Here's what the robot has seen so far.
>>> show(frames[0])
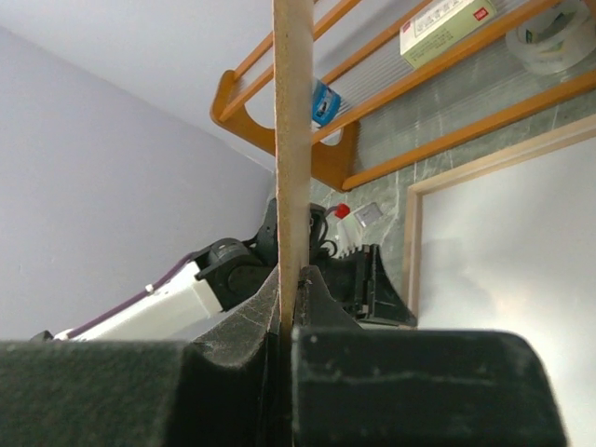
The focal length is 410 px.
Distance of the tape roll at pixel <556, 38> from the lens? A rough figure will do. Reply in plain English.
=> 470 millimeters or so.
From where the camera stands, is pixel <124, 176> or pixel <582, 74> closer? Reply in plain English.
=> Closer: pixel <582, 74>
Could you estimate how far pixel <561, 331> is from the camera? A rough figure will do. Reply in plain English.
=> Maybe 405 millimeters.
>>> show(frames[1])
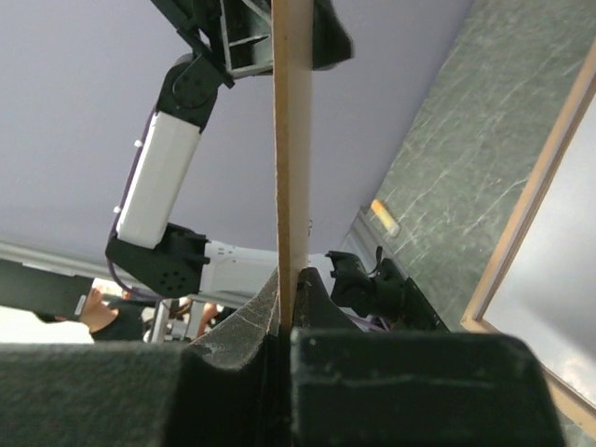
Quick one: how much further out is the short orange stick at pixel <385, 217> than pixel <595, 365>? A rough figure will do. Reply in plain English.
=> 432 millimeters, approximately.
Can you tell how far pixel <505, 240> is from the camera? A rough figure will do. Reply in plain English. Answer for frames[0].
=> Around 494 millimeters.
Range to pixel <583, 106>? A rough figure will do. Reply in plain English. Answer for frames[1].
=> Approximately 462 millimeters.
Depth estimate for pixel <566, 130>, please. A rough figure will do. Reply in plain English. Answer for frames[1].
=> 470 millimeters from the camera.
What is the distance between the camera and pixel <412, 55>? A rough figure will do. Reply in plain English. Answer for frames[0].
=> Roughly 493 millimeters.
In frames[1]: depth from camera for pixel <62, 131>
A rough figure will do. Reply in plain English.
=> Pixel <62, 131> sits about 759 millimeters away.
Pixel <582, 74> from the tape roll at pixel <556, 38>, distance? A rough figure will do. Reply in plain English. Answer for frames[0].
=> Best guess: 55 millimeters.
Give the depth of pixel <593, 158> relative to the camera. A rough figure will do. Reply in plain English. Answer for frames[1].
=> Maybe 433 millimeters.
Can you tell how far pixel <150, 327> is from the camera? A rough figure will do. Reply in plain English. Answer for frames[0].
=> Estimated at 444 millimeters.
